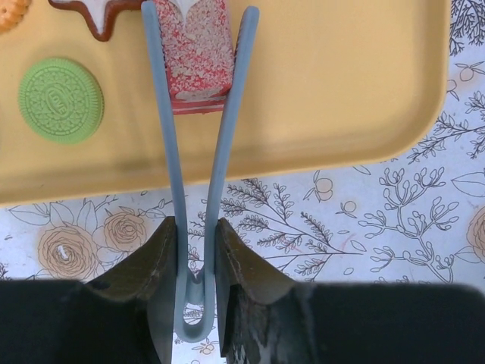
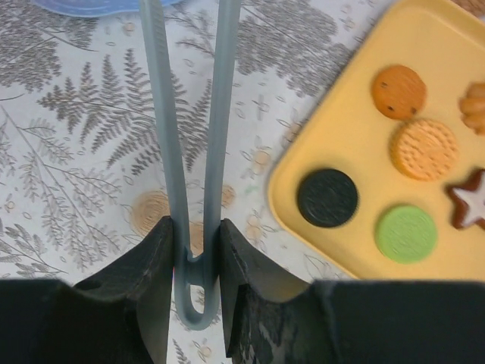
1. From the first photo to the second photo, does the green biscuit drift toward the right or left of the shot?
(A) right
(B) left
(A)
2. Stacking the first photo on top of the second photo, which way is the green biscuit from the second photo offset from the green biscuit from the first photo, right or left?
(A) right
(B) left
(A)
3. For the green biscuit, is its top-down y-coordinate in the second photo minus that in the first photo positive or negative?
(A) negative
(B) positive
(B)
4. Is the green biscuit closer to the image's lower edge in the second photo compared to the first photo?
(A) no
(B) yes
(B)
